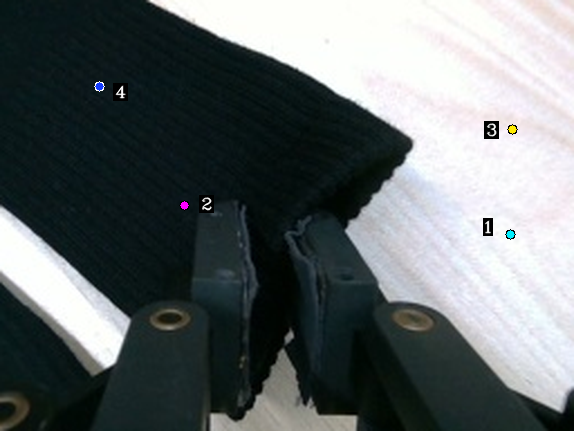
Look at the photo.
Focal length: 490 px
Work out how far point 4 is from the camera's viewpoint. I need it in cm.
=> ~12.6 centimeters.
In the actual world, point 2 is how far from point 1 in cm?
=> ~8.7 centimeters.
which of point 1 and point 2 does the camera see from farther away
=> Point 1.
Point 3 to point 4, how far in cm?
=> ~11.4 centimeters.
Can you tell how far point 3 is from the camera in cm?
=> ~14.4 centimeters.
